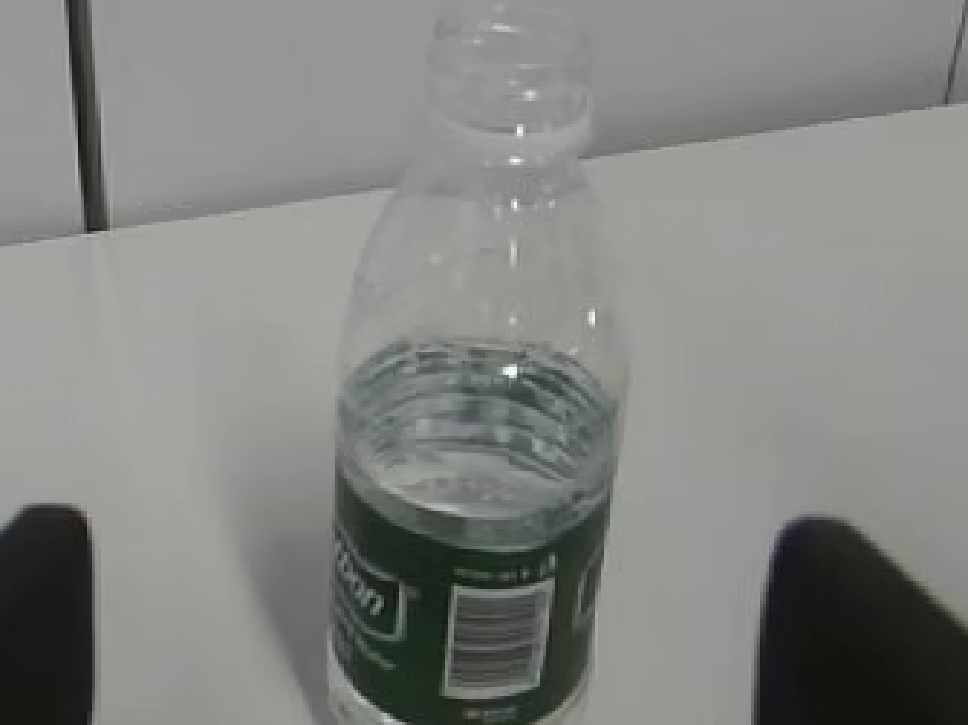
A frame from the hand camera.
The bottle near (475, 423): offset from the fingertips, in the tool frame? 8 millimetres to the right, 64 millimetres down and 137 millimetres forward
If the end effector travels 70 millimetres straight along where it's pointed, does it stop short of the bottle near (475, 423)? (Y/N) Y
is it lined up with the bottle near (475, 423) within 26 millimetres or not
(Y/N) N
